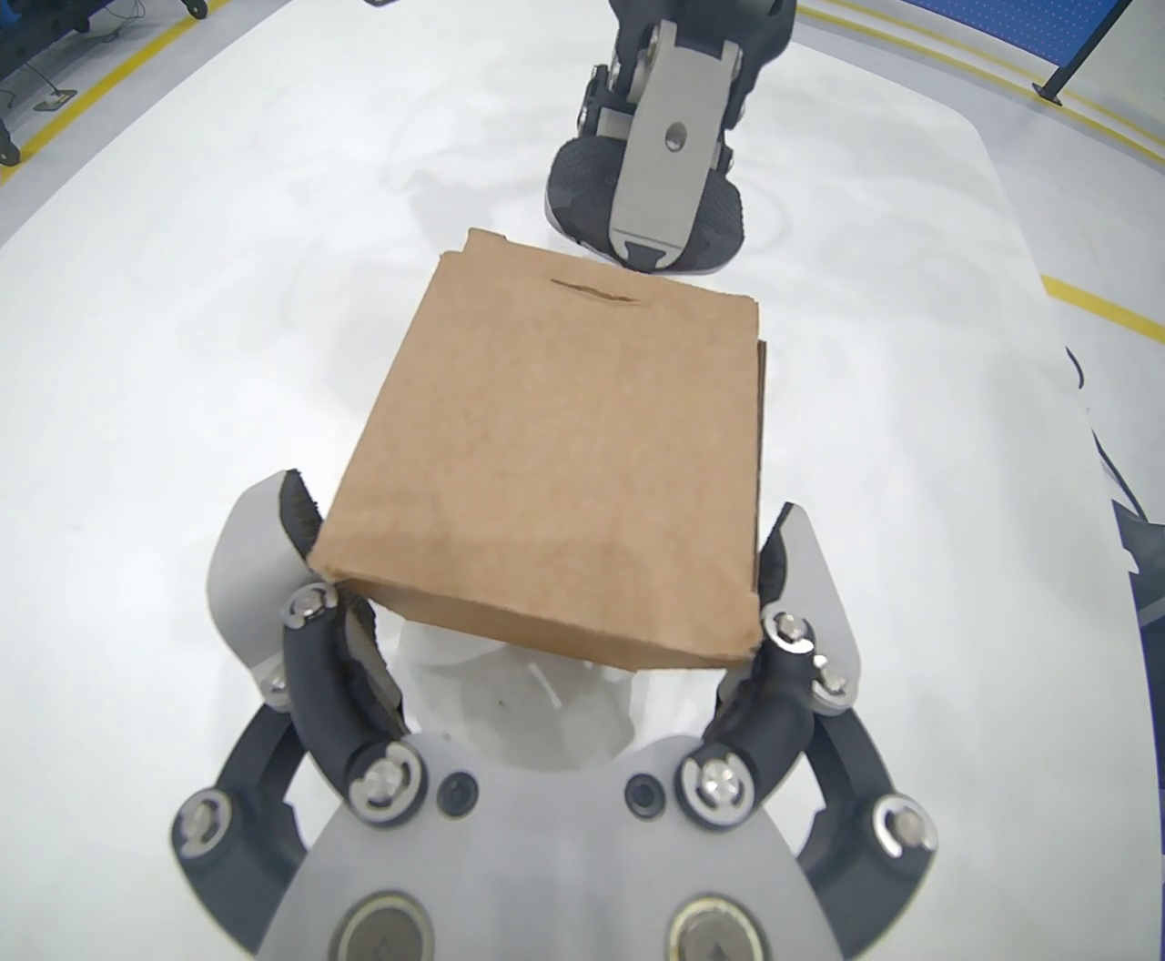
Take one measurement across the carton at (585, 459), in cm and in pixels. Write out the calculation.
Physical size ≈ 8.4 cm
Endpoints: (374, 406), (757, 503)
Size in pixels = √((757 - 374)² + (503 - 406)²) = 395 px
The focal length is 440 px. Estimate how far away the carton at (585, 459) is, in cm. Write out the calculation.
Distance from the camera = focal length × physical size / size in pixels = 440 × 8.4 / 395 = 9.4 cm
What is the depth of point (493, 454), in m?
0.088
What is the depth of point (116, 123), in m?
1.146
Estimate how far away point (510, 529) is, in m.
0.082
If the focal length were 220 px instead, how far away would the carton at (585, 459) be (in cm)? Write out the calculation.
Distance from the camera = focal length × physical size / size in pixels = 220 × 8.4 / 395 = 4.7 cm
